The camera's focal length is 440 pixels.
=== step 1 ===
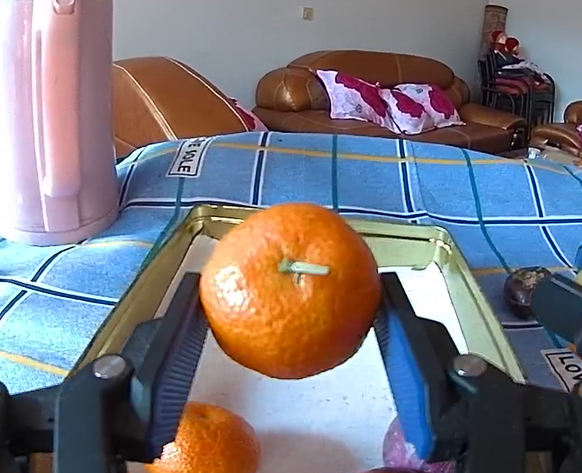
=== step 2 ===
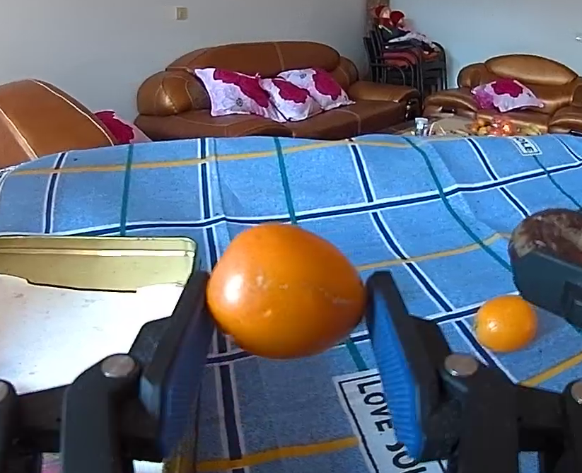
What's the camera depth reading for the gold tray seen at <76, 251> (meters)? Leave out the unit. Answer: 0.3
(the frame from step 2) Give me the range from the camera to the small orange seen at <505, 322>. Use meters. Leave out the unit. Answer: 0.2
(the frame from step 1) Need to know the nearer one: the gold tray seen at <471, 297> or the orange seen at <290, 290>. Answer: orange
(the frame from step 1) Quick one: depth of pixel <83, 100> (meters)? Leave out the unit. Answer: 0.3
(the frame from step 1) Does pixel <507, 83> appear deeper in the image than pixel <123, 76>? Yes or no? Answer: yes
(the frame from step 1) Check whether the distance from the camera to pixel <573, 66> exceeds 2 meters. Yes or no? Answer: yes
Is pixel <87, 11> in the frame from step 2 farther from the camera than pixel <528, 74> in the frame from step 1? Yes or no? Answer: no
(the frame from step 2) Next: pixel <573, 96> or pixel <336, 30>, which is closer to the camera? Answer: pixel <573, 96>
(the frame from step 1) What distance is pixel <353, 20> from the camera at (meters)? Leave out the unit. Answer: 3.0
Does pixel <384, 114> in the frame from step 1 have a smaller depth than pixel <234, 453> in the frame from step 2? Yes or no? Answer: no
